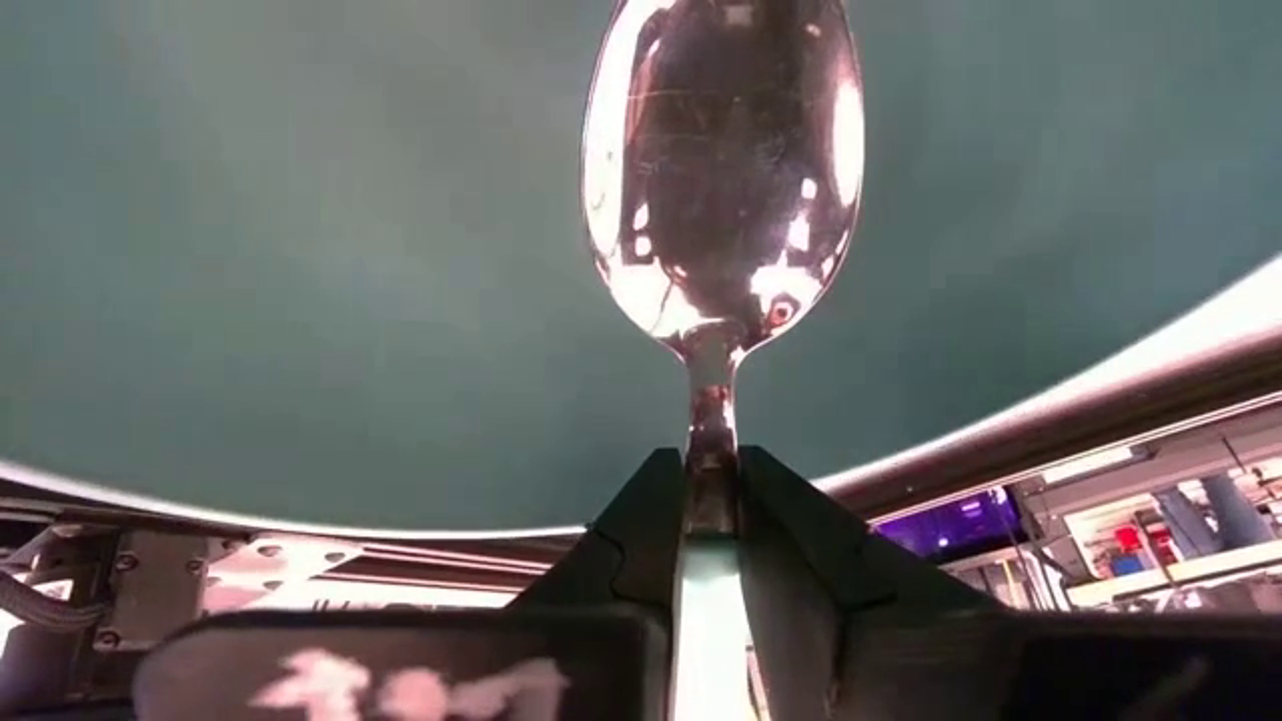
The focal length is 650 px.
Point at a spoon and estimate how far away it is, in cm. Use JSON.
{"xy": [724, 127], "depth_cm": 9.5}
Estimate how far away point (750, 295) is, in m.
0.100
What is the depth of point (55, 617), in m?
0.218
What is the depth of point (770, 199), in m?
0.097
